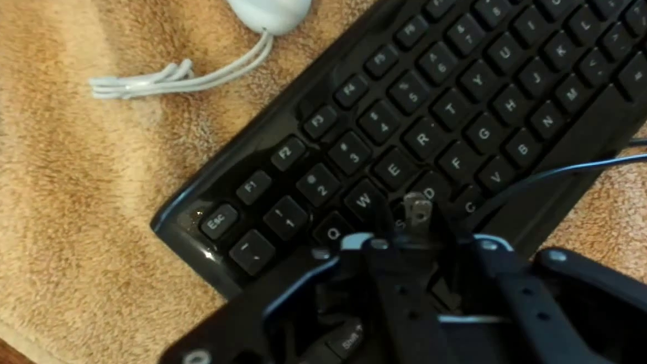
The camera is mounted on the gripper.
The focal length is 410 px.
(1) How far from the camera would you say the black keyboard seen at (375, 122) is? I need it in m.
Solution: ~0.170 m
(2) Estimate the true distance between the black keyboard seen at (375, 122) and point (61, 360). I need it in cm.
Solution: ~16.6 cm
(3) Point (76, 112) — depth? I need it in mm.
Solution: ~175 mm
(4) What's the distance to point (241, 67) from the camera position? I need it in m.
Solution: ~0.171 m
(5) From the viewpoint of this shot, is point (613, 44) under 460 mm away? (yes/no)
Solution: yes
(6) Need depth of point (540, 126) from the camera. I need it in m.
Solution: ~0.186 m
